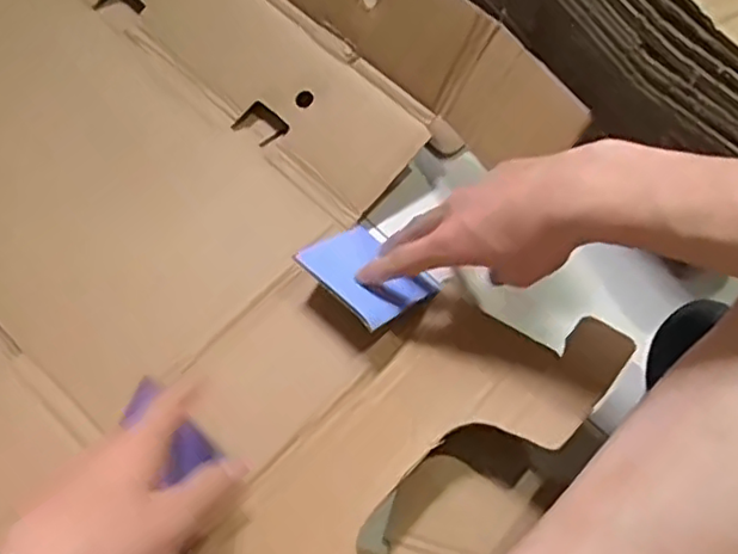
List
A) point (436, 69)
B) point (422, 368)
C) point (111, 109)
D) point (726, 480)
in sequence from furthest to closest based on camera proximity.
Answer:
1. point (111, 109)
2. point (436, 69)
3. point (422, 368)
4. point (726, 480)

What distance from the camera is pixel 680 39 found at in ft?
1.408

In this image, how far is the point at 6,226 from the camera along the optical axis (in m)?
0.537

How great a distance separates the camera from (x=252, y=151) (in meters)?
0.565

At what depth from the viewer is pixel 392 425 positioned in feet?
1.471

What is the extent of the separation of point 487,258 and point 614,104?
16.5cm

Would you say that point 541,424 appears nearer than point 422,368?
Yes

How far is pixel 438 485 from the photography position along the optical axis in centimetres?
46.0

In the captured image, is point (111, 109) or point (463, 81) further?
point (111, 109)

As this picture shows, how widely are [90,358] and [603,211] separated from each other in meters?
0.352

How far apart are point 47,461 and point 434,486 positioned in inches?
9.67

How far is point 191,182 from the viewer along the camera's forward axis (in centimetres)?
56.2

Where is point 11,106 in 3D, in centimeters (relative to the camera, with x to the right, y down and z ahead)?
(-28.9, -13.8, 58.2)

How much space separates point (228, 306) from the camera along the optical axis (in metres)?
0.519

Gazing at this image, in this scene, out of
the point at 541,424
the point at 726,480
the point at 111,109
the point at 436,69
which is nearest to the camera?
the point at 726,480

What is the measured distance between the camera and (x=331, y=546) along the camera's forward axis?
412 millimetres

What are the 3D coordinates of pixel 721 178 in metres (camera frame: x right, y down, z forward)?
(0.152, -0.042, 0.310)

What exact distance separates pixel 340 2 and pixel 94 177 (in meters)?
0.232

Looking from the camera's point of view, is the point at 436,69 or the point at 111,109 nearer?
the point at 436,69

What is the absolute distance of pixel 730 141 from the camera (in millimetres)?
425

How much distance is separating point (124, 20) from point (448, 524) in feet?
1.564

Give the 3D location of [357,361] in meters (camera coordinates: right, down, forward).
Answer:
(-0.008, 0.056, 0.483)

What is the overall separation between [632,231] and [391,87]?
26.0cm
